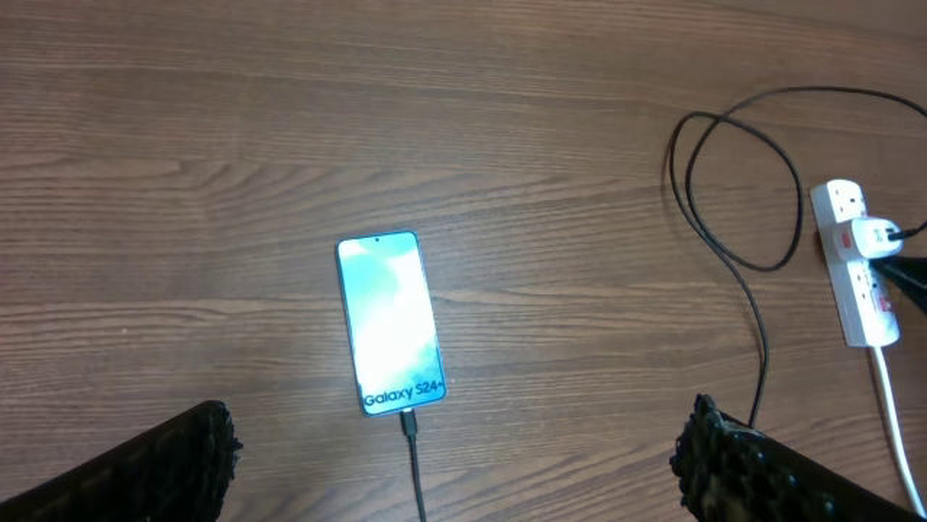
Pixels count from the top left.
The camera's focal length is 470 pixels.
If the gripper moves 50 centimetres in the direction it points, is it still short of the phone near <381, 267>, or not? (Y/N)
N.

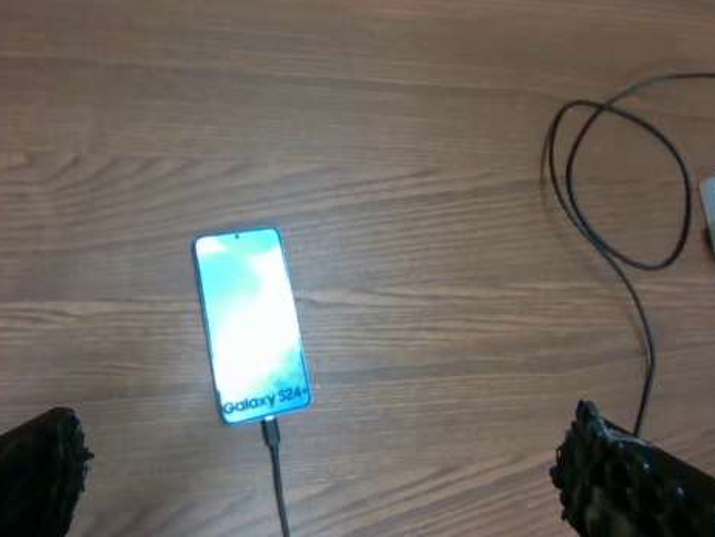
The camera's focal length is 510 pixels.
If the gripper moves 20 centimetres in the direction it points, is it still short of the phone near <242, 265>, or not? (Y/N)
Y.

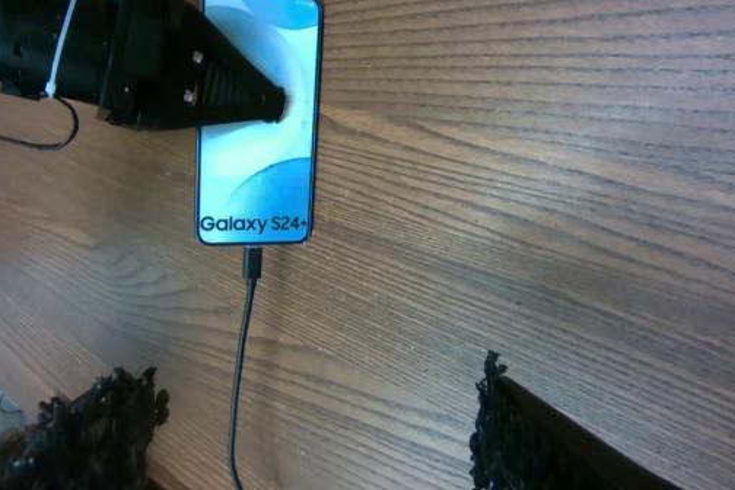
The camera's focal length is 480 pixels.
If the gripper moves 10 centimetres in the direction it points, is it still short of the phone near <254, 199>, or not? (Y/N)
Y.

